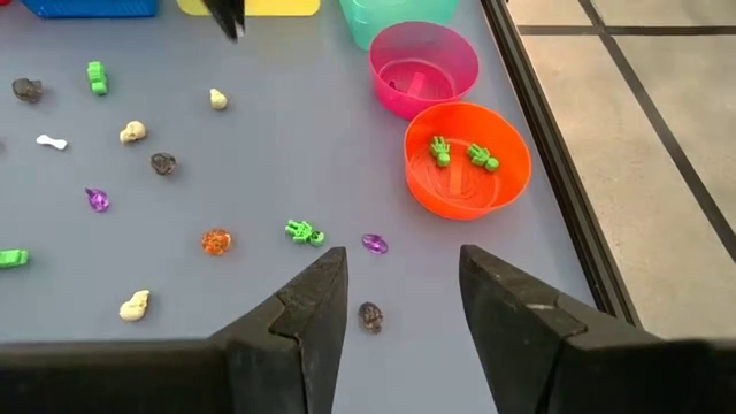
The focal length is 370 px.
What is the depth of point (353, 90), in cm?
42.1
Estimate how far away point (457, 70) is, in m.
0.426
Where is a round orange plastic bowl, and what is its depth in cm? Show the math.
Position in the image: (458, 190)
Edge pixels: (405, 161), (530, 161)
Apparent span = 530 - 405 = 125 px
True span ≈ 11.7 cm
Depth = focal length * true span / apparent span = 370 * 11.7 / 125 = 34.6 cm
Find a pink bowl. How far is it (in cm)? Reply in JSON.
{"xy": [422, 55], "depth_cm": 43.9}
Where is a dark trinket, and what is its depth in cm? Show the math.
Position in the image: (369, 312)
Edge pixels: (370, 303), (370, 331)
Apparent span = 331 - 303 = 28 px
True span ≈ 2.2 cm
Depth = focal length * true span / apparent span = 370 * 2.2 / 28 = 29.1 cm
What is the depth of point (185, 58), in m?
0.421
